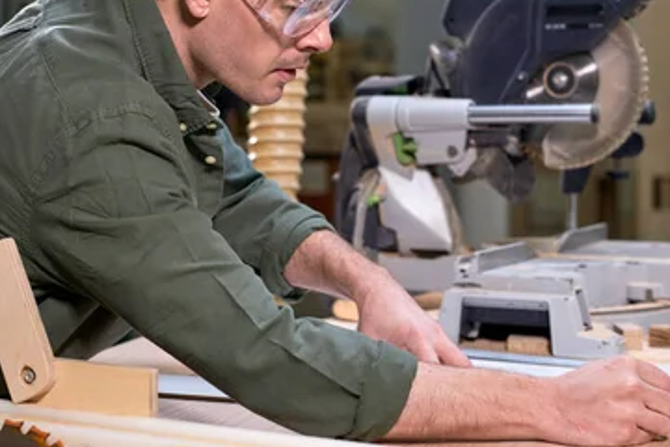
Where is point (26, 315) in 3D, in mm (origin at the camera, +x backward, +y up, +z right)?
(-1306, -90, -303)

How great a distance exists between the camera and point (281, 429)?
1.48m

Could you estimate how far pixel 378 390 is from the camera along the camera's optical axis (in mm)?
1321

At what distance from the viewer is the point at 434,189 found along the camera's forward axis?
2313 millimetres

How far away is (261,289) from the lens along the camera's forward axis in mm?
1338

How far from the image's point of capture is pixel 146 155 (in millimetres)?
1353

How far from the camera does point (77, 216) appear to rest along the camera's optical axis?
4.36ft

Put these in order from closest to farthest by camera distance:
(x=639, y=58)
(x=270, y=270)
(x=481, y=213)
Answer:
(x=270, y=270)
(x=639, y=58)
(x=481, y=213)

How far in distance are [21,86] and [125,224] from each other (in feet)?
0.70

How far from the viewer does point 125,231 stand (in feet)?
4.30

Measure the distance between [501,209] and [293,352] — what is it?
582cm

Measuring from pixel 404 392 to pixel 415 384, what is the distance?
16mm

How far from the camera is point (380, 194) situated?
230 cm

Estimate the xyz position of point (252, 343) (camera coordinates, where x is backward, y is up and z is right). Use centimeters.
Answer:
(-130, -12, -8)

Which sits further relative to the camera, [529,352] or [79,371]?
[529,352]

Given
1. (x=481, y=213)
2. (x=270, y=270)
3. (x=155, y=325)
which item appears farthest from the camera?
(x=481, y=213)

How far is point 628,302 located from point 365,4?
7.47m

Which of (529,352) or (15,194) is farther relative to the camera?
(529,352)

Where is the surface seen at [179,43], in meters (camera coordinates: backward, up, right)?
(-1.52, 0.21, -0.18)

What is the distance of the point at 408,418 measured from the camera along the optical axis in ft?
4.39

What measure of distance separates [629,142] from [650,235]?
130 inches

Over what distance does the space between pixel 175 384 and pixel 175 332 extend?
0.43 meters

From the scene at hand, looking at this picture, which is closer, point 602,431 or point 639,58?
point 602,431
